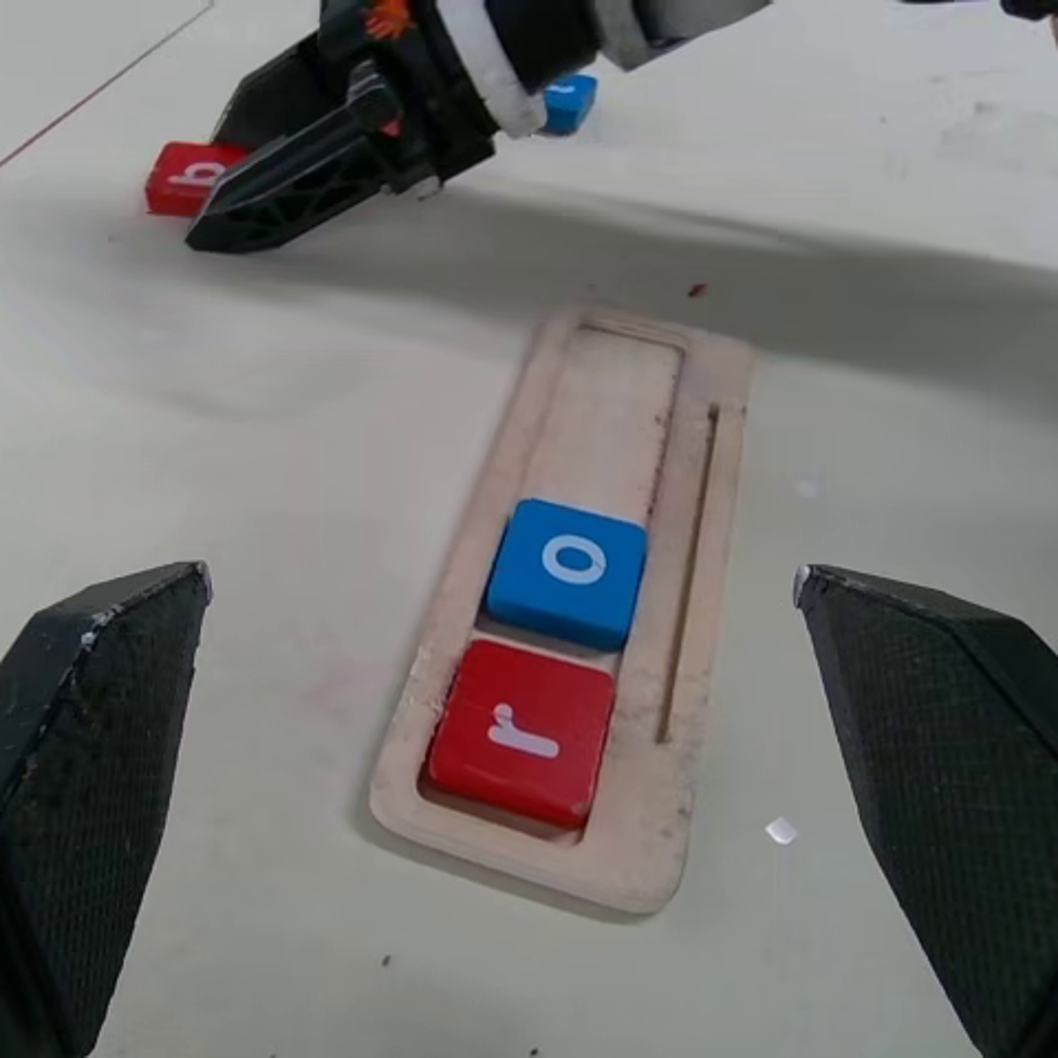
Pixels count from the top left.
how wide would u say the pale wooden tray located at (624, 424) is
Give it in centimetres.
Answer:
6.2cm.
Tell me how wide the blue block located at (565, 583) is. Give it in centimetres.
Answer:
3.1cm.
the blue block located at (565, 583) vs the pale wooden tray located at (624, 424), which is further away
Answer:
The pale wooden tray.
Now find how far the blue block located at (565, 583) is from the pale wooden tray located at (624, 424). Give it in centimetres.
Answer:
6.3cm.
